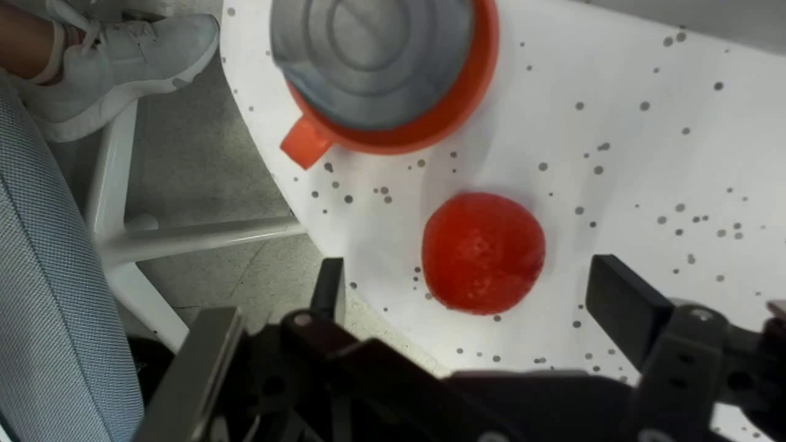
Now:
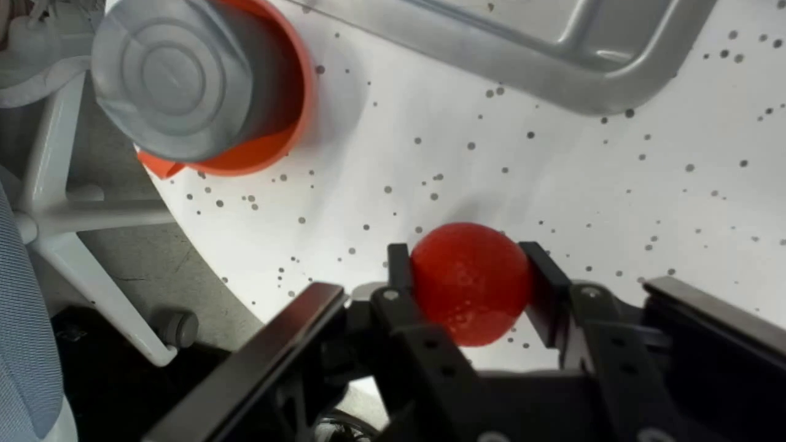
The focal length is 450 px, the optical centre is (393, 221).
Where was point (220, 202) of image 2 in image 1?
[348, 198]
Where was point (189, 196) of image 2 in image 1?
[314, 194]
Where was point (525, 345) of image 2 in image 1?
hidden
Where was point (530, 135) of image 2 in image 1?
[718, 86]
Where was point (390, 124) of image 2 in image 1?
[546, 90]
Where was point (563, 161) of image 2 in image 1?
[759, 114]
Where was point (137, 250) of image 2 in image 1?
[192, 277]
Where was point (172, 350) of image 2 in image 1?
hidden
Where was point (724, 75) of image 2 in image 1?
out of view
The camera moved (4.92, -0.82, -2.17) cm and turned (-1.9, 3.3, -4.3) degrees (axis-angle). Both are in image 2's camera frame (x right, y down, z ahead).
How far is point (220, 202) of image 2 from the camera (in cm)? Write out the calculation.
In image 1: (348, 198)
Lens distortion: small
With the camera's turn undone = (348, 198) rotated by (1.9, -3.3, 4.3) degrees = (324, 178)
Parallax in x = 324 − 220 = 104 px
Pixels from centre = 324 − 393 = -69 px
Depth = (focal length × move right − pixels from centre × move ahead) / parallax = (450 × 4.92 − (-69) × (-2.17)) / 104 = (2214 − 149.73) / 104 = 2064.27 / 104 = 19.8 cm
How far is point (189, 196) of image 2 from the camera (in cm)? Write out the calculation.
In image 1: (314, 194)
Lens distortion: small
With the camera's turn undone = (314, 194) rotated by (1.9, -3.3, 4.3) degrees = (290, 172)
Parallax in x = 290 − 189 = 101 px
Pixels from centre = 290 − 393 = -103 px
Depth = (focal length × move right − pixels from centre × move ahead) / parallax = (450 × 4.92 − (-103) × (-2.17)) / 101 = (2214 − 223.51) / 101 = 1990.49 / 101 = 19.7 cm
